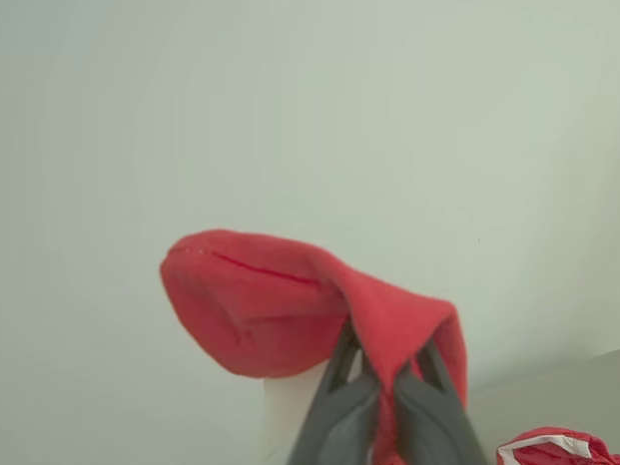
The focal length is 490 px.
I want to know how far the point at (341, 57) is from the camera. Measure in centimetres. 77.7
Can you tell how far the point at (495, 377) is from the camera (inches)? 47.0
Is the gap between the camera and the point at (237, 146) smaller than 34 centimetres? no
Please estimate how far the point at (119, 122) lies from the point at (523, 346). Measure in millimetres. 1093
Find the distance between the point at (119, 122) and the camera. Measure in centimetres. 66.3
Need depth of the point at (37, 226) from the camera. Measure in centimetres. 64.7
